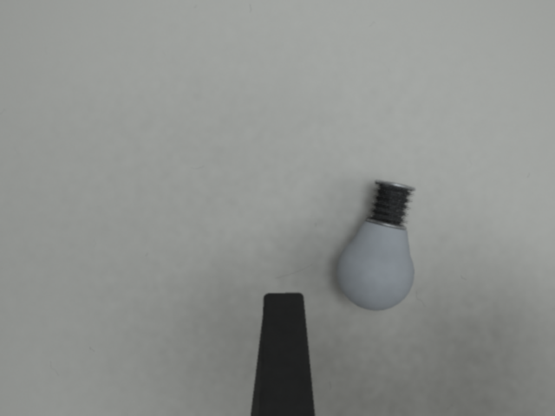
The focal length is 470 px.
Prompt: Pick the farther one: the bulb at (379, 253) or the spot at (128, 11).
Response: The spot at (128, 11)

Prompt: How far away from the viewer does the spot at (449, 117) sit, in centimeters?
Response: 20.0 centimeters

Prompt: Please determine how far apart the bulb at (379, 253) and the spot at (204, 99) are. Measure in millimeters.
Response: 100 millimeters

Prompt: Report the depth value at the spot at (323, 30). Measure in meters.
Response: 0.202 meters

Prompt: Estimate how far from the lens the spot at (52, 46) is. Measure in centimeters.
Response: 21.1 centimeters

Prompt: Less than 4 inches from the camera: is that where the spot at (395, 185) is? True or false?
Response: False

